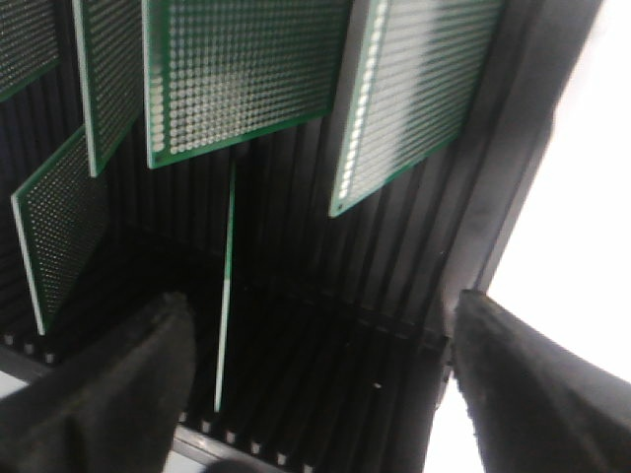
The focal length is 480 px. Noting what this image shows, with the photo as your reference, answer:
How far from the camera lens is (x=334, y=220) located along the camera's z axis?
200mm

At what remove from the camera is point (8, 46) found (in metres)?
0.17

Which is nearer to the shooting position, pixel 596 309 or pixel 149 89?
pixel 149 89

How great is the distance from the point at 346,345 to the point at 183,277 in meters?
0.08

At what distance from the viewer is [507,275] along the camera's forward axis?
0.21 m

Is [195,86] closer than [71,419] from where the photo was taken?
No

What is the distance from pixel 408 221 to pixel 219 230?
0.291ft

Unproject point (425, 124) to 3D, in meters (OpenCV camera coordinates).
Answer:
(0.030, -0.025, 0.134)

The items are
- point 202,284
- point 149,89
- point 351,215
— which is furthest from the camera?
point 202,284

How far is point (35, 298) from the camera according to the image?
6.74 inches

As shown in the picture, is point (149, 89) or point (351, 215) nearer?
point (149, 89)

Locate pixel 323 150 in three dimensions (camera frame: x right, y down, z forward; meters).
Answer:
(0.003, -0.025, 0.188)

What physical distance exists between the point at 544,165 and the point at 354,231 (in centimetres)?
7.8

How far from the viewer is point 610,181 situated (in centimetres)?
18.3

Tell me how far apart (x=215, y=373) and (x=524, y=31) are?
0.16 meters

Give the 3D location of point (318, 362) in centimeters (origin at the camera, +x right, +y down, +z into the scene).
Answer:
(0.1, 6.0, 19.7)

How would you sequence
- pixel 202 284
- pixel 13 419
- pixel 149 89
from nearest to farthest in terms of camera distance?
pixel 13 419 < pixel 149 89 < pixel 202 284

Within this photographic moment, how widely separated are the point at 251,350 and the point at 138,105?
0.10 m

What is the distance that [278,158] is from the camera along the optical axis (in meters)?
0.20

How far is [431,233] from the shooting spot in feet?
0.61

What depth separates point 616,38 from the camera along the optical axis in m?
0.17

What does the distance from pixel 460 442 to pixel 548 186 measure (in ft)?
0.47

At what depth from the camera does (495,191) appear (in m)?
0.17
